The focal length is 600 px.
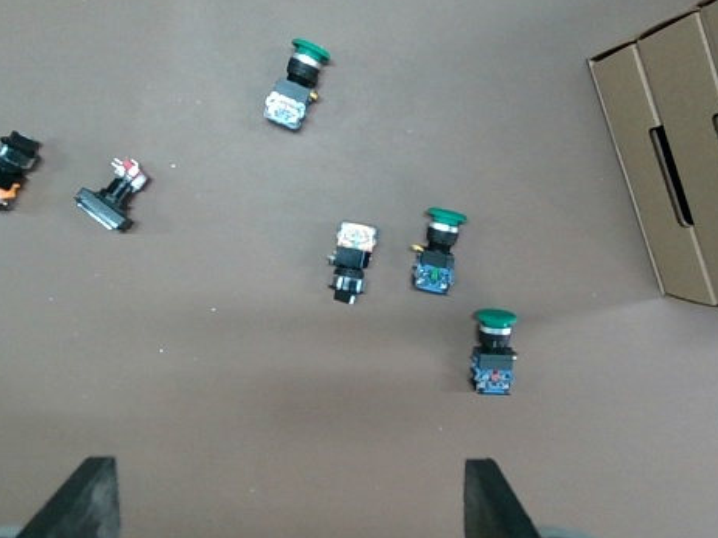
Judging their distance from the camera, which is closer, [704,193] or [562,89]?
[704,193]

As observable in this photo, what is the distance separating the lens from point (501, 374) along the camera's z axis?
0.58 meters

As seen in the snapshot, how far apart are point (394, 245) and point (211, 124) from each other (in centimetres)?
21.1

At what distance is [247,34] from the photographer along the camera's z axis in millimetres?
558

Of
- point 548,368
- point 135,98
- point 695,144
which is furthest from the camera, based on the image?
point 548,368

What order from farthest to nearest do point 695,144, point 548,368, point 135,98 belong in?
point 548,368 > point 135,98 > point 695,144

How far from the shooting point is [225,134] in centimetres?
56.7

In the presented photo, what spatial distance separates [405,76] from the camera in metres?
0.57

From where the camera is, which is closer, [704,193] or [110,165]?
[704,193]

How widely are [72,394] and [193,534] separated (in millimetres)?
189

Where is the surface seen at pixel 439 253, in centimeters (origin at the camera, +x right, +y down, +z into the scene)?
(7.5, -1.5, 56.9)

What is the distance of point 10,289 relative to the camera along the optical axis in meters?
0.57

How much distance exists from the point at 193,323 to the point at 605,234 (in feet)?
1.35

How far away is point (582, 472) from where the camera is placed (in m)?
0.62

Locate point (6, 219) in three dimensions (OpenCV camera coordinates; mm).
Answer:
(-346, -49, 566)

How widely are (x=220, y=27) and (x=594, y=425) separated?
0.54m

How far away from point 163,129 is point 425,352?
1.100ft

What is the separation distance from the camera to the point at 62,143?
22.07 inches

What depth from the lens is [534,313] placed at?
23.63 inches

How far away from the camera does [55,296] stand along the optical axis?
1.891 ft

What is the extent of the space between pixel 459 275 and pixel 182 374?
0.956 feet

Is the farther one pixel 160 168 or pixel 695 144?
pixel 160 168

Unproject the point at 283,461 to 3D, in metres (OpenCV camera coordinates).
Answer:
(-0.077, 0.194, 0.605)
